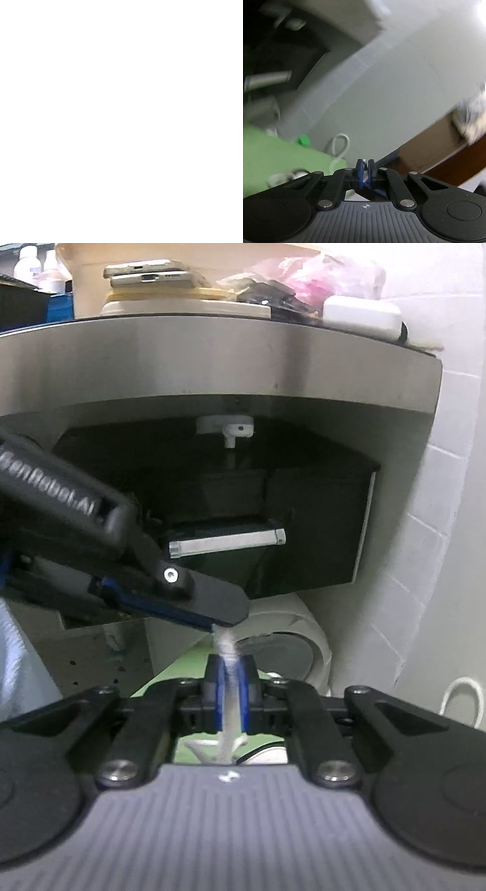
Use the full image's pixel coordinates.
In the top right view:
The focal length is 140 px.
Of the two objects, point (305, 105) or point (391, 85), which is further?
point (305, 105)

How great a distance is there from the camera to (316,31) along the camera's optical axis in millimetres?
358

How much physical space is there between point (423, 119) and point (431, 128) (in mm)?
1465

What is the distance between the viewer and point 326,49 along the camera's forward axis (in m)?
0.40

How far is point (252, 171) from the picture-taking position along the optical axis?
0.837 feet

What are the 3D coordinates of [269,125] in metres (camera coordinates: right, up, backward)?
(-0.429, -0.009, -0.520)

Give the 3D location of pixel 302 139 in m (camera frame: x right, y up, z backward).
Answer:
(-0.251, -0.069, -0.523)

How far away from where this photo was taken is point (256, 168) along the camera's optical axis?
0.886 ft

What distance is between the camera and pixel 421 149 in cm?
185.5

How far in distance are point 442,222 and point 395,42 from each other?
0.46 metres

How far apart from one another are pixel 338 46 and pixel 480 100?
167.2 cm

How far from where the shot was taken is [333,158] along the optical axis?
0.53 metres

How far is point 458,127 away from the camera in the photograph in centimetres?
147.5

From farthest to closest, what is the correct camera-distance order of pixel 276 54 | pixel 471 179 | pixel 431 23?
1. pixel 471 179
2. pixel 431 23
3. pixel 276 54

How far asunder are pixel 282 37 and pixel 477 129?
1.99 m

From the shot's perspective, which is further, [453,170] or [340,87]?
[453,170]

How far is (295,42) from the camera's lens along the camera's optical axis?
0.27 meters
